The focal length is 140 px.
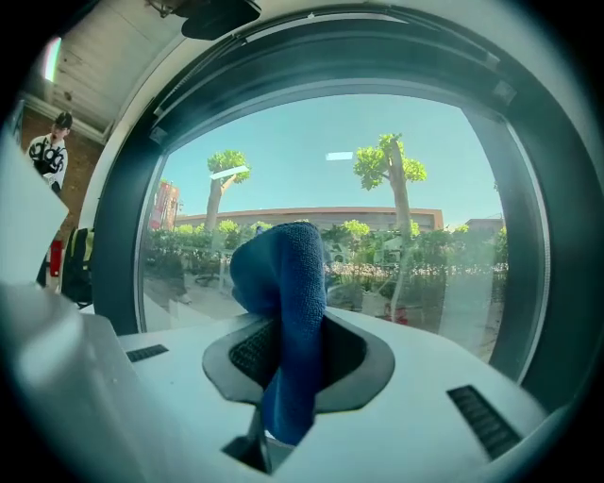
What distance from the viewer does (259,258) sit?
0.099 m

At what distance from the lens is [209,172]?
10.27 inches

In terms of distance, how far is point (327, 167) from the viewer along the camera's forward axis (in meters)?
0.208

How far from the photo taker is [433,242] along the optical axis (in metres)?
0.174

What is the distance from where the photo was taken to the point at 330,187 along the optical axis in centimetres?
20.8

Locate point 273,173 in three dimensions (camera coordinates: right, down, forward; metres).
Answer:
(-0.050, -0.111, 0.230)

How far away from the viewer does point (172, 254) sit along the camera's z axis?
28.8cm

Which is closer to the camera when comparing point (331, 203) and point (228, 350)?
point (228, 350)

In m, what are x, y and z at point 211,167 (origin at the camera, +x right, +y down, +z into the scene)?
(-0.196, -0.153, 0.259)

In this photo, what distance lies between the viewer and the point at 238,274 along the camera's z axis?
10.3 cm

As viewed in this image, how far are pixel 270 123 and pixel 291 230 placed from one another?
25.7 centimetres

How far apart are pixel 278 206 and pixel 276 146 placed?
111 mm

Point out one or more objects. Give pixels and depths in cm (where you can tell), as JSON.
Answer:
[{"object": "glass", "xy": [377, 170]}, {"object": "cloth", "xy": [289, 282], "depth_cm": 8.8}]

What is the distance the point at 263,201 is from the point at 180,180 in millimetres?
258

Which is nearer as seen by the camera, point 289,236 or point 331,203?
point 289,236

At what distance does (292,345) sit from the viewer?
0.250ft

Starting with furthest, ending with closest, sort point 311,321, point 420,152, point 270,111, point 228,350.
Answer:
point 270,111 → point 420,152 → point 311,321 → point 228,350

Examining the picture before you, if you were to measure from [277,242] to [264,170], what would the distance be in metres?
0.190
